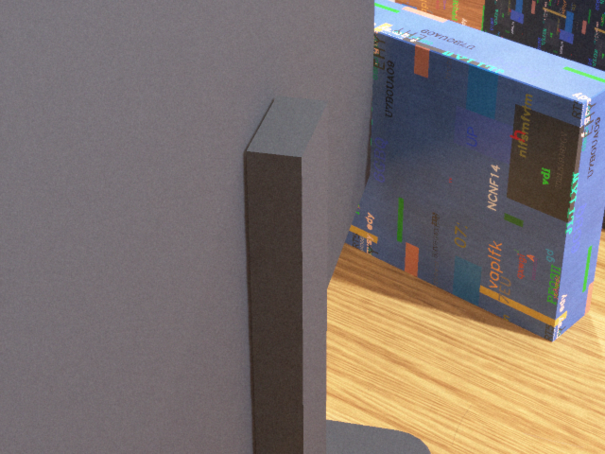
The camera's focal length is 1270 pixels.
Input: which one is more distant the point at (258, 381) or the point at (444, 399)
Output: the point at (444, 399)
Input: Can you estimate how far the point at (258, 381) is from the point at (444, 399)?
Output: 0.249 m
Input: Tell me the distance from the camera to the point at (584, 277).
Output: 0.894 m
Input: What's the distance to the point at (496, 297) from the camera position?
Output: 0.911 m
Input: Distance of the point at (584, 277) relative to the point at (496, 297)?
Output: 0.064 m
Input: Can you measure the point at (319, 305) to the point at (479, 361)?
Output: 0.269 m
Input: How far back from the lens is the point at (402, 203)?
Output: 0.938 m
